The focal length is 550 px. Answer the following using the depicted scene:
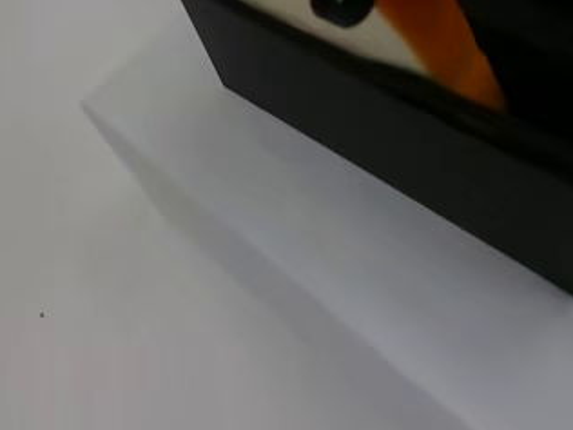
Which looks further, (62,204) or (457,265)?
(62,204)

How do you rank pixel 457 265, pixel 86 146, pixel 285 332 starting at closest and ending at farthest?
pixel 457 265 → pixel 285 332 → pixel 86 146

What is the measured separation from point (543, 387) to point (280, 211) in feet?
0.426

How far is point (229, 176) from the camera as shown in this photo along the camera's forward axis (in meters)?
0.271

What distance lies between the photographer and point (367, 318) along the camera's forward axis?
232mm

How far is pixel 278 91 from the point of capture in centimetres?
24.9

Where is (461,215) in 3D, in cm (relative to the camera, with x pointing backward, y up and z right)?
(-22.7, 0.0, 7.2)

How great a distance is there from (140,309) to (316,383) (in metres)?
0.128

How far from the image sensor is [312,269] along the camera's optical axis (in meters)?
0.245

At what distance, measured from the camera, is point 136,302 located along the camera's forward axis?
37.3 cm

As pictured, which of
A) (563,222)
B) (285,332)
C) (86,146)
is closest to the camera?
(563,222)

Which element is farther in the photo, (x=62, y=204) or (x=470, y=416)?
(x=62, y=204)

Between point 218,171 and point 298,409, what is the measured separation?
0.152 metres

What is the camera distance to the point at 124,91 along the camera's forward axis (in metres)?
0.305

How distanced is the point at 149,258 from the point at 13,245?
0.106 m

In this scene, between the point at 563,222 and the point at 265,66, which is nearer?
the point at 563,222

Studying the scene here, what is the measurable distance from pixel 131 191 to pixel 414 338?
263 millimetres

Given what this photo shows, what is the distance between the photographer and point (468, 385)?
0.213 metres

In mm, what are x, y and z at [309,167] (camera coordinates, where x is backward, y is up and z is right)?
(-265, 23, 11)

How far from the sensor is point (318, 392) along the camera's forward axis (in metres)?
0.330

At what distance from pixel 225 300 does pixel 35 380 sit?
0.131 metres

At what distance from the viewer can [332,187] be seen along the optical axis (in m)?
0.258

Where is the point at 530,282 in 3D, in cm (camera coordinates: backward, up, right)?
(-22.5, -2.7, 9.9)
